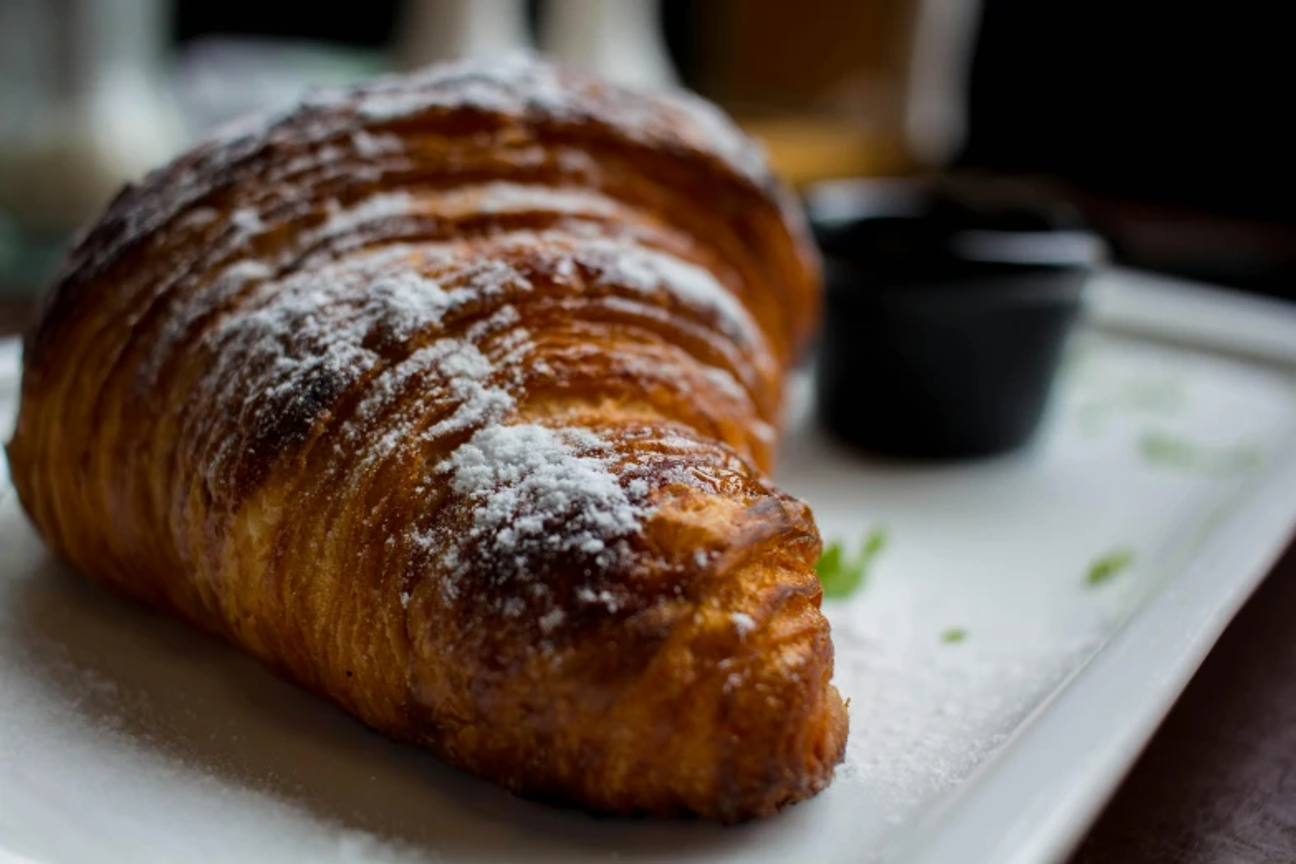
Determine whether the black ceramic ramekin at pixel <942, 313> is narrower than 0.081 m. (yes/no)
Answer: yes
is the croissant at pixel <465, 429> thinner than 0.049 m across
(yes/no)
Answer: no
What is the length of the green herb fleck at pixel <1195, 456> at its widest or tallest, whichever is longer? Tell me briefly.
Answer: Roughly 0.022 m.
Which has the larger depth value, the green herb fleck at pixel <1195, 456> or the croissant at pixel <465, 429>? Tell me briefly.
Answer: The green herb fleck is the more distant one.
Find the distance between the black ceramic ramekin at pixel <942, 313> and the camera. Tell me briefly.
Answer: It's about 0.378 m away.
